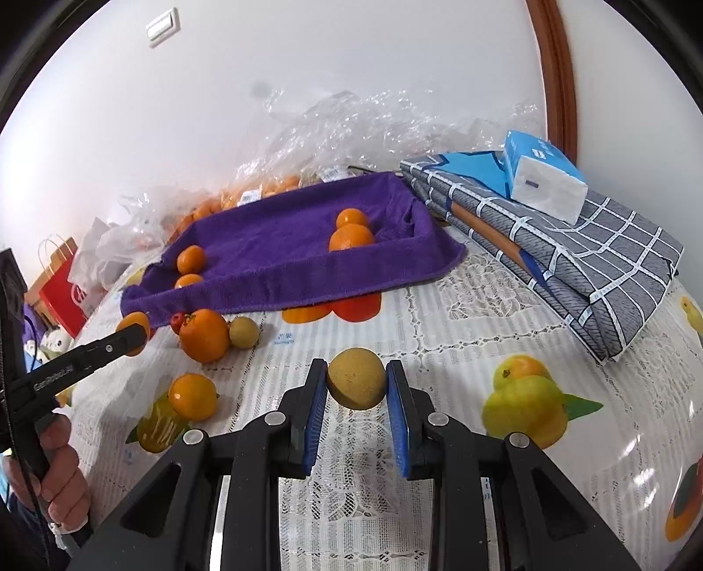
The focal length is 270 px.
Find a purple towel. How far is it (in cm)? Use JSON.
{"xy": [267, 248], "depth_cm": 30.5}
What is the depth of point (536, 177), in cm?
21.3
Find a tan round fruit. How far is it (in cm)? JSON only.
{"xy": [357, 383], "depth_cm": 10.4}
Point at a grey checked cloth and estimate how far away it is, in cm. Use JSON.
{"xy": [587, 262], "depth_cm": 15.4}
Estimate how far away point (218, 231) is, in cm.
37.3
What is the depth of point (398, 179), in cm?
31.7
